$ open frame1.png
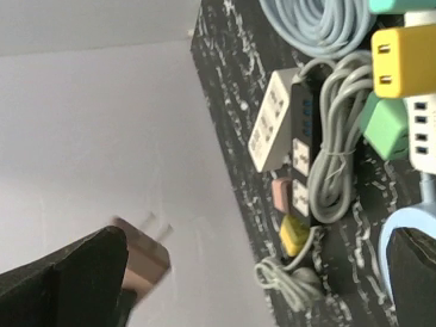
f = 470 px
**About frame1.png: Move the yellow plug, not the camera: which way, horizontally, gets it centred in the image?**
left

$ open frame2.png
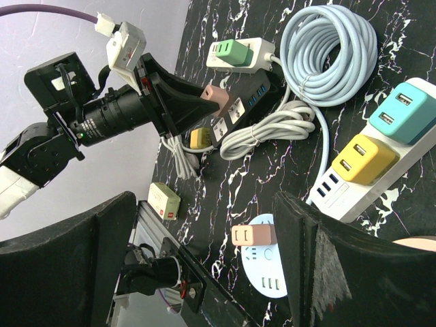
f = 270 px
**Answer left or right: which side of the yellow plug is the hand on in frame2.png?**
left

